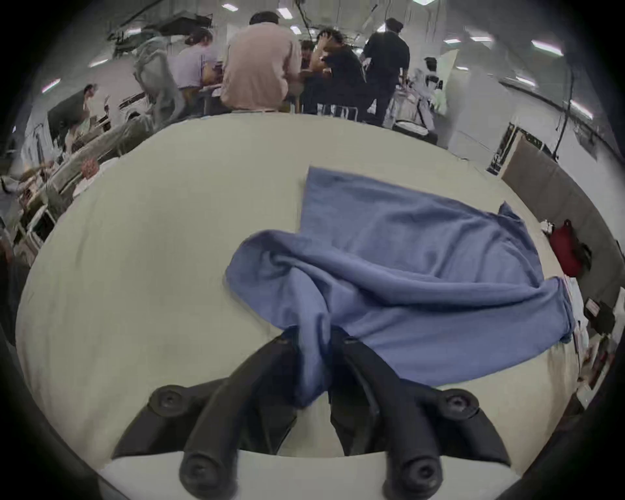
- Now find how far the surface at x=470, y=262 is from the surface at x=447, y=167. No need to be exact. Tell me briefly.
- Roughly 51 centimetres in a straight line.
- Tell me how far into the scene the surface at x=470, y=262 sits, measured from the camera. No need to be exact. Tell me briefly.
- The surface at x=470, y=262 sits about 18 centimetres away.
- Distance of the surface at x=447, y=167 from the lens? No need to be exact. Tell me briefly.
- 49 centimetres from the camera.
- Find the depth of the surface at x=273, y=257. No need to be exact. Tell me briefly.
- Estimated at 16 centimetres.
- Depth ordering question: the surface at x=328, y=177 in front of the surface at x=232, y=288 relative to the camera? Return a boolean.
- false
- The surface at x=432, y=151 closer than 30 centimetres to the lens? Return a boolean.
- false
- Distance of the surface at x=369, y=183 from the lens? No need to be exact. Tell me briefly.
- Its depth is about 26 centimetres.
